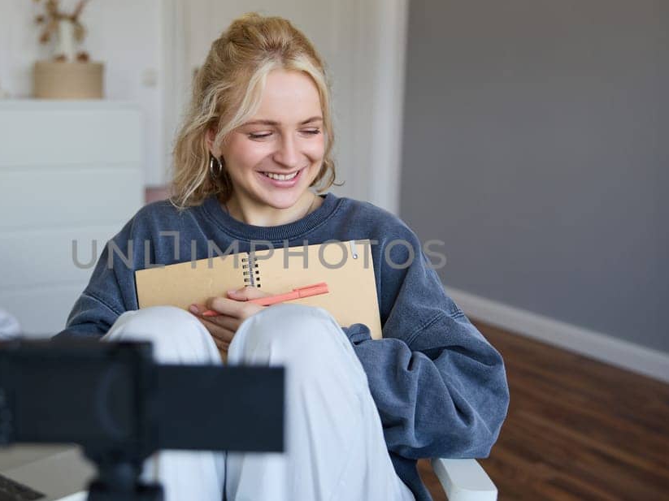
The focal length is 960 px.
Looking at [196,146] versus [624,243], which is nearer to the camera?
[196,146]

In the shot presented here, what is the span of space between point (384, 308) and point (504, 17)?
2.55 metres

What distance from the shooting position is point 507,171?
12.0ft

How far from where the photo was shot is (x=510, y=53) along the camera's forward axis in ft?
11.8

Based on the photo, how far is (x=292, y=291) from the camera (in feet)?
3.92

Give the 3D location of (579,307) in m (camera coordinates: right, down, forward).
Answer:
(0.86, 0.20, 3.45)

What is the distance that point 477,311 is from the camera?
3.88 meters

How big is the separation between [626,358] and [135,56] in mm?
2091

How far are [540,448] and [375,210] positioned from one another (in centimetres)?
138

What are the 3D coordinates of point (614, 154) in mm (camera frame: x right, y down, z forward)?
(916, -315, 3234)

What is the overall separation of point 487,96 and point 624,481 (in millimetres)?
1762

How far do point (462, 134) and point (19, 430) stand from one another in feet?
11.5

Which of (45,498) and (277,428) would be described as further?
(45,498)

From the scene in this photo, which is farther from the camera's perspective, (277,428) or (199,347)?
(199,347)

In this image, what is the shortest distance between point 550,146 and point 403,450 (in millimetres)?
2558

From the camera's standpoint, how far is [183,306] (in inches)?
47.8

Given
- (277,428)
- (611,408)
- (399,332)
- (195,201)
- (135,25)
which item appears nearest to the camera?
(277,428)

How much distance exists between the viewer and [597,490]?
2300 millimetres

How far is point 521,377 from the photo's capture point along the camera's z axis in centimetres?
314

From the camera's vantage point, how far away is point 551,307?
3567 mm

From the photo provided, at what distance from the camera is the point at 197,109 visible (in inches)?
54.8

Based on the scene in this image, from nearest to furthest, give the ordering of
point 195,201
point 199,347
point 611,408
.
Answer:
point 199,347
point 195,201
point 611,408

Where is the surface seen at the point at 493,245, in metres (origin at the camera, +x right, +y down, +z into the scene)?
(0.61, -0.02, 3.77)
